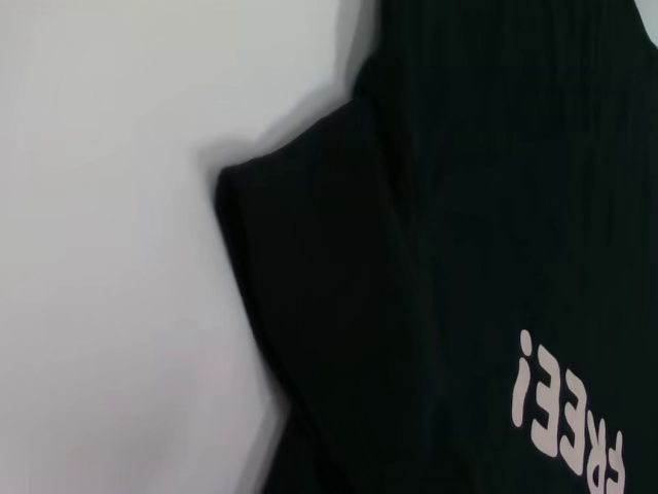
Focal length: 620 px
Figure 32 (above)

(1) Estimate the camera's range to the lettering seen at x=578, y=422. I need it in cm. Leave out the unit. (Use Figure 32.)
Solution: 36.1
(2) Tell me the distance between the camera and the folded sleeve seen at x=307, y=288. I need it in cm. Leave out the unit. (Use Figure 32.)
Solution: 19.3
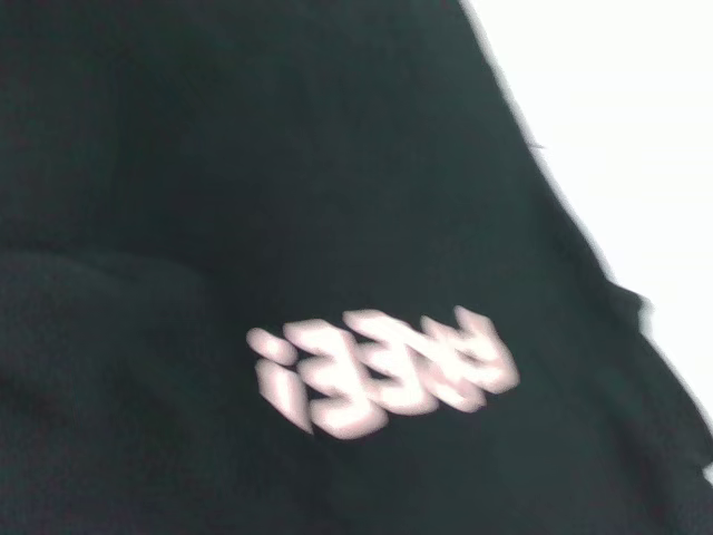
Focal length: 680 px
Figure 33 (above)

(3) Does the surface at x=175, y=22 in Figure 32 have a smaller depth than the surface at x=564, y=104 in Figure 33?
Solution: Yes
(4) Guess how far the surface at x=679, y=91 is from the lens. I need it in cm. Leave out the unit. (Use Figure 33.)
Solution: 85.1
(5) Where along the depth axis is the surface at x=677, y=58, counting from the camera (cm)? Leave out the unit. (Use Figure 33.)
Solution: 85.0
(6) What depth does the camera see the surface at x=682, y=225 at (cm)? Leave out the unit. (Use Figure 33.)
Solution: 80.1
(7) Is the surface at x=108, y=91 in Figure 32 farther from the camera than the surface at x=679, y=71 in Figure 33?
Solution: No
